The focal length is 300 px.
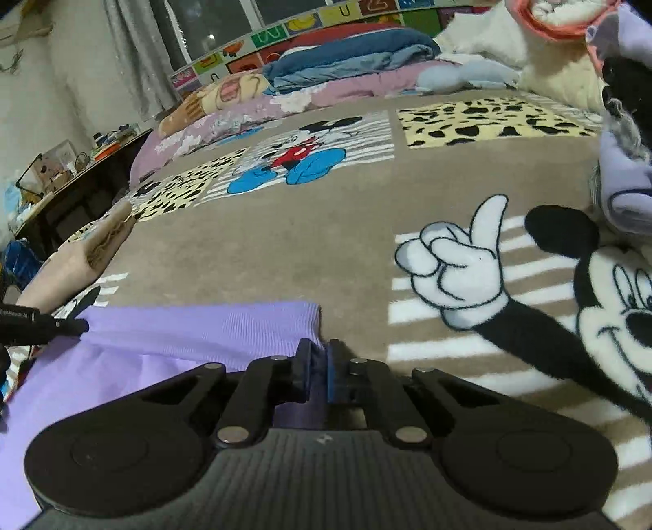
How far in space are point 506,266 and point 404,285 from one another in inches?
2.44

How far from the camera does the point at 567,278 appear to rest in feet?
0.419

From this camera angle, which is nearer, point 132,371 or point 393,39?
point 132,371

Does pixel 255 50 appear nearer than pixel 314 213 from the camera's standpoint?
No

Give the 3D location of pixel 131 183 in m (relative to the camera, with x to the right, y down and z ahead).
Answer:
(-0.915, -0.438, 1.199)

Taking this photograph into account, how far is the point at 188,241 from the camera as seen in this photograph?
1.052 feet

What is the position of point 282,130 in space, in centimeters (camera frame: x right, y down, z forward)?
(-10.1, -35.8, 68.8)

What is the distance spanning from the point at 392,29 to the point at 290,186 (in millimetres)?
834

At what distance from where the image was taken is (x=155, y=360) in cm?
16.7

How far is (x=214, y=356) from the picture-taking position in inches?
5.95

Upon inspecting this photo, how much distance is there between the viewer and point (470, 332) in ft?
0.430

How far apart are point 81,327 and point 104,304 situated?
5.2cm

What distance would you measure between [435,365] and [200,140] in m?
1.122

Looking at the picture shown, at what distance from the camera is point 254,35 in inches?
41.86

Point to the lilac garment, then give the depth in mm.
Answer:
(195,330), 178 mm

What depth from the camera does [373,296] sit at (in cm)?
17.1

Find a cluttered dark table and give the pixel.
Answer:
(69, 179)

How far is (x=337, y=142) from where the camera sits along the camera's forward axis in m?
0.435

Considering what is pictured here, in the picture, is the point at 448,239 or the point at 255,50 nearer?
the point at 448,239
